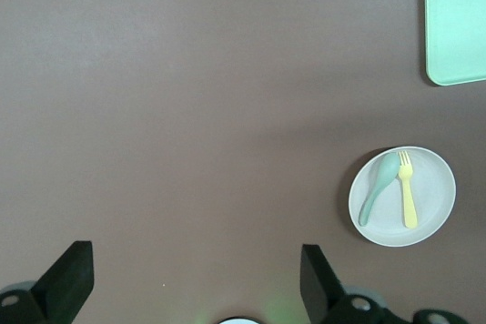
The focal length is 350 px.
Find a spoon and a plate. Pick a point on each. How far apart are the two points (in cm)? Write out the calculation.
Spoon: at (375, 197), depth ≈ 65.7 cm
Plate: at (430, 182), depth ≈ 65.9 cm
Gap across the image ≈ 11.0 cm
Depth gap = 65.9 - 65.7 = 0.2 cm
Distance = √(gap across the image² + depth gap²) = √(11.0² + 0.2²) = 11.0 cm
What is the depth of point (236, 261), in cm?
69.7
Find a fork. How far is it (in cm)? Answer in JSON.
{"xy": [407, 200], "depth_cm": 66.4}
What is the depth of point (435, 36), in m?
0.606
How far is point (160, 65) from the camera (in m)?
0.612
